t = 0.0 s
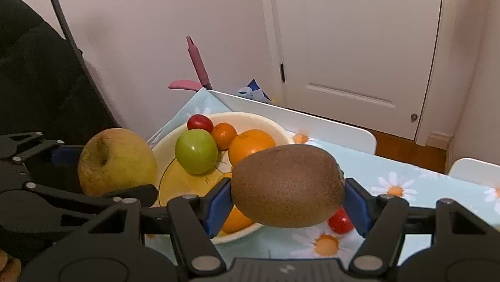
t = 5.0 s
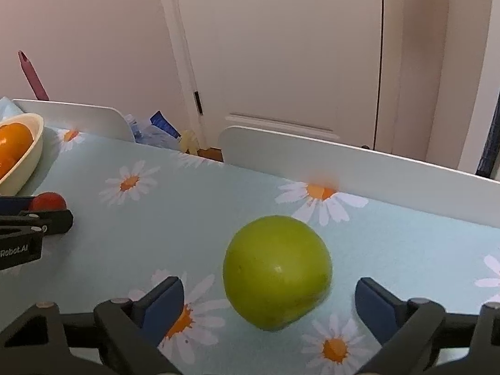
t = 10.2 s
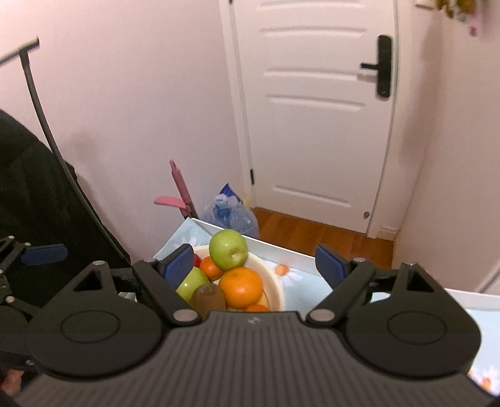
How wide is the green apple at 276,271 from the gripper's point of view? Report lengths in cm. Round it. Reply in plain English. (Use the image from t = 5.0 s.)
The real width of the green apple at 276,271 is roughly 5 centimeters.

